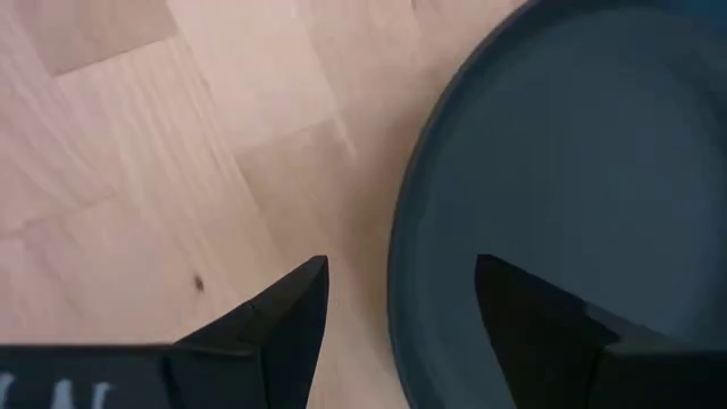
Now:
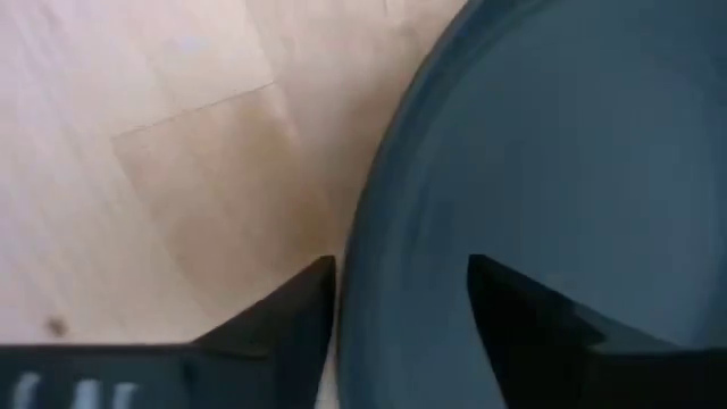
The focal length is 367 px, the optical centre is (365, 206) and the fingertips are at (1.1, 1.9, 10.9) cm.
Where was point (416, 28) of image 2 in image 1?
[437, 69]
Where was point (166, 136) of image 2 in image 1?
[270, 154]
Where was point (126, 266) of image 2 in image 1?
[242, 244]
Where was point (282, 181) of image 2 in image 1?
[344, 184]
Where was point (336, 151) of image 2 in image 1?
[381, 161]
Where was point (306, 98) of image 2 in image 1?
[360, 122]
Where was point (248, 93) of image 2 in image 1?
[321, 124]
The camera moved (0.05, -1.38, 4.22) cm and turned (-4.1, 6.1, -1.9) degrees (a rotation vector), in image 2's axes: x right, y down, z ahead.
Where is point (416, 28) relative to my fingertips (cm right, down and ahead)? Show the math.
In image 1: (437, 69)
Lens distortion: small
Without the rotation = (437, 69) rotated by (4.1, -6.1, 1.9) degrees = (404, 43)
Disparity in y = 43 - 28 = 15 px
Pixels from centre = 43 - 206 = -163 px
Depth = (focal length * move down - pixels from centre * move ahead) / disparity = (367 * (-1.38) - (-163) * 4.22) / 15 = (-506.46 - (-687.86)) / 15 = 181.4 / 15 = 12.1 cm
Right of the camera = (x - centre x) * depth / focal length = (416 - 365) * 12.1 / 367 = 1.7 cm
Down from the camera = (y - centre y) * depth / focal length = (28 - 206) * 12.1 / 367 = -5.9 cm
From the fingertips = (right, down, depth) - fingertips = (1.7, -5.9, 12.1) - (1.1, 1.9, 10.9) = (0.6, -7.8, 1.2) cm
Between the fingers? no
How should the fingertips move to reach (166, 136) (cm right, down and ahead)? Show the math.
In image 1: (270, 154)
Lens distortion: small
Without the rotation = (270, 154) rotated by (4.1, -6.1, 1.9) degrees = (228, 121)
Disparity in x = 228 - 166 = 62 px
Pixels from centre = 228 - 365 = -137 px
Depth = (focal length * move right - pixels from centre * move ahead) / disparity = (367 * 0.05 - (-137) * 4.22) / 62 = (18.35 - (-578.14)) / 62 = 596.49 / 62 = 9.6 cm
Right of the camera = (x - centre x) * depth / focal length = (166 - 365) * 9.6 / 367 = -5.2 cm
Down from the camera = (y - centre y) * depth / focal length = (136 - 206) * 9.6 / 367 = -1.8 cm
From the fingertips = (right, down, depth) - fingertips = (-5.2, -1.8, 9.6) - (1.1, 1.9, 10.9) = (-6.3, -3.7, -1.3) cm
Between the fingers? no
